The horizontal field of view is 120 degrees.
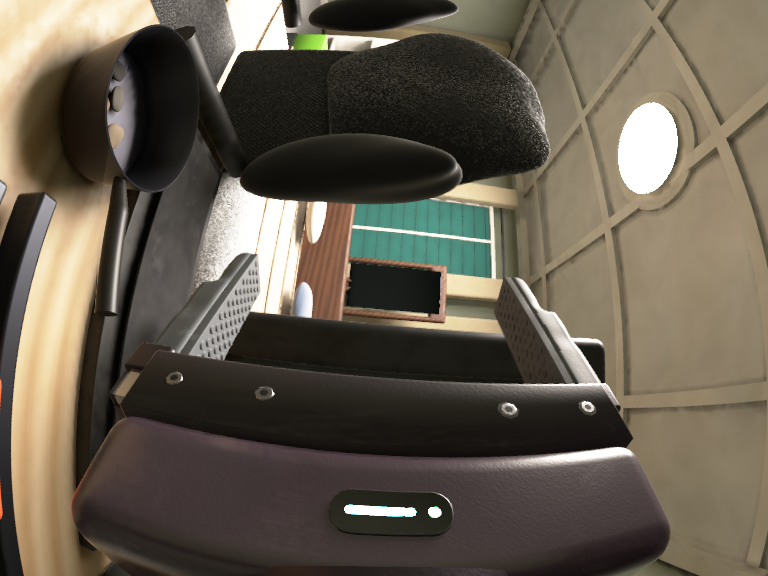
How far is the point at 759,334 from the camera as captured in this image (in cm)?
112.6

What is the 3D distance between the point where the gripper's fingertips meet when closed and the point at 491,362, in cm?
32.2

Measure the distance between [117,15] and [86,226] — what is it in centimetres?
25.4

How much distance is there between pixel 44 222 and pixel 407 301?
3027 mm

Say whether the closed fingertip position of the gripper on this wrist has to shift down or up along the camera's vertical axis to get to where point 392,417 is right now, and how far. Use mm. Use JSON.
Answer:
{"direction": "down", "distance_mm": 27}

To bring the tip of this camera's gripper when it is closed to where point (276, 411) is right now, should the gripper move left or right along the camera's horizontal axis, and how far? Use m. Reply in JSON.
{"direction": "left", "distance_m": 0.019}

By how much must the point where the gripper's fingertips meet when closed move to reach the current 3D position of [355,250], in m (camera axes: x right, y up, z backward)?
(-0.308, 0.406, -3.799)

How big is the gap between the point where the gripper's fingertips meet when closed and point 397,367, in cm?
28.5

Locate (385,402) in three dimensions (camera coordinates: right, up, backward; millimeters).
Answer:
(0, -23, -71)

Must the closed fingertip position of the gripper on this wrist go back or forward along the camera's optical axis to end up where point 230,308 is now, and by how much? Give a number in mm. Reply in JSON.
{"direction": "back", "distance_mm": 38}

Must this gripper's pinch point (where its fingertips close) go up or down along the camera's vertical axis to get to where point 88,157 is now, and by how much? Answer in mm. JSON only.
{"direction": "up", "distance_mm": 125}

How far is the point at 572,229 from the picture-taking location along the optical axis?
3.240 meters

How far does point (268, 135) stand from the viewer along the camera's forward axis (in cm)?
82.1

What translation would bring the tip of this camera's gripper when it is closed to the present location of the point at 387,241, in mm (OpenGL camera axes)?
(40, 511, -3855)

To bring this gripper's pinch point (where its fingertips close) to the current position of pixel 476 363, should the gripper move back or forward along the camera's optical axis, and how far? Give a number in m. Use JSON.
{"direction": "forward", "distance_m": 0.275}

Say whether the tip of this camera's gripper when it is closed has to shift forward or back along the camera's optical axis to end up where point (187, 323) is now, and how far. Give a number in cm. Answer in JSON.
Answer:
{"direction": "back", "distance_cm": 6.0}

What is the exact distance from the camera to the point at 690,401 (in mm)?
1517

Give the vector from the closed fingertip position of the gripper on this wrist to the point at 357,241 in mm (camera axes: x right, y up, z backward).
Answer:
(-289, 509, -3830)

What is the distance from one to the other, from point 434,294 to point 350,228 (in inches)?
37.14

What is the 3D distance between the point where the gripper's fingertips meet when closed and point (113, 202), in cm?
28.1
